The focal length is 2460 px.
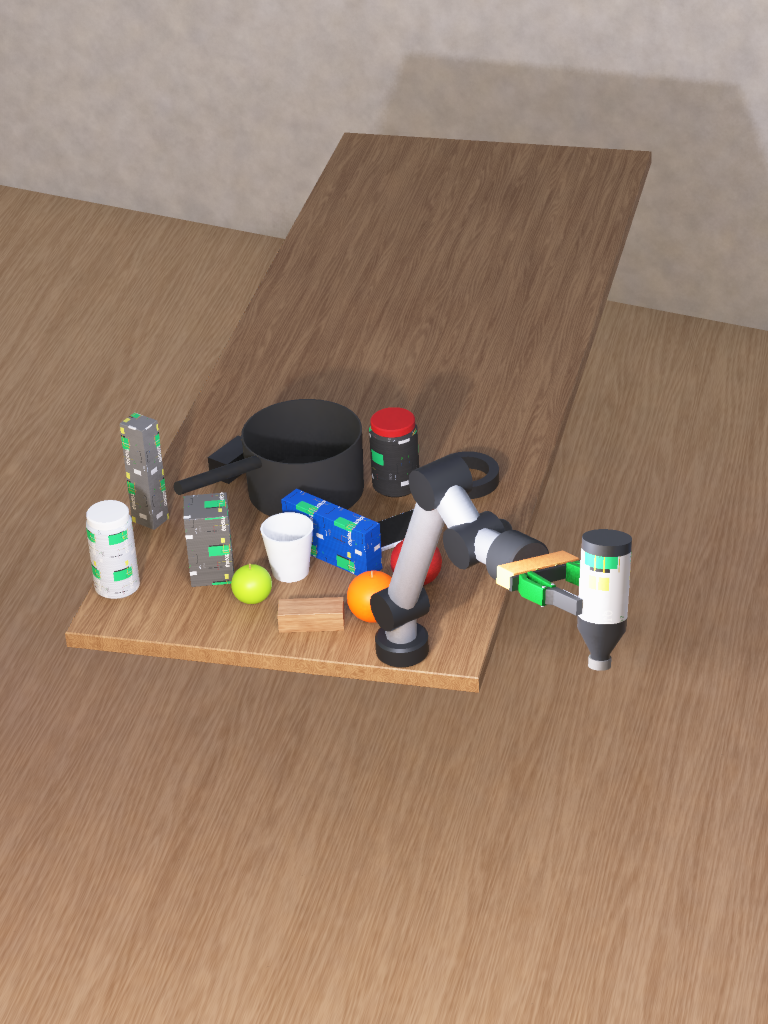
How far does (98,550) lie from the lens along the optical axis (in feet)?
12.582

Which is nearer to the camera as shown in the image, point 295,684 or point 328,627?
point 328,627

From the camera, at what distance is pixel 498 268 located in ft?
15.458

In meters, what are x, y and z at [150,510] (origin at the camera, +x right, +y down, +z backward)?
(-0.382, -0.002, -4.023)

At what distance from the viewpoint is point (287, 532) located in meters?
3.927

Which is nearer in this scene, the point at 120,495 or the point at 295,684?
the point at 295,684

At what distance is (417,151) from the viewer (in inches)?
202.37

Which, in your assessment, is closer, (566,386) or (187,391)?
(566,386)

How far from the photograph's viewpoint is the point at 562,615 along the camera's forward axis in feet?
17.227

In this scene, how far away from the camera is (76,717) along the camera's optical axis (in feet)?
16.556

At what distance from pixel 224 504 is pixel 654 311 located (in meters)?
2.648

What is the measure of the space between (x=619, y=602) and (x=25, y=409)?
3118 mm

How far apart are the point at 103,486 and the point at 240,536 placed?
70.16 inches

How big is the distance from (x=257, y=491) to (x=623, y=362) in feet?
7.267

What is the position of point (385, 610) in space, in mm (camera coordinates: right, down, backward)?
(2, 147, -3662)

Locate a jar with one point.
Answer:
(393, 450)

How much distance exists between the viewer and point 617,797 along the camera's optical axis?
476.4 centimetres

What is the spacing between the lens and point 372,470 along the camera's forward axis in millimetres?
4083
